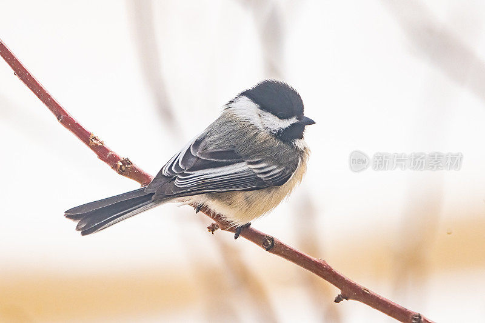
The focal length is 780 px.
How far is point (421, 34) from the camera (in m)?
0.343
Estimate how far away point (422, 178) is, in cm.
34.6
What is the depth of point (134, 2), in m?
0.351
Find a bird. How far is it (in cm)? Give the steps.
Position in the image: (224, 165)
Edge pixels: (82, 234), (313, 121)
Apparent size = √((313 − 82)² + (234 − 121)²) = 257 px
Real size ≈ 11.2 cm
Distance from the camera = focal length × real size ÷ apparent size = 780 × 11.2 ÷ 257 = 34.0 cm
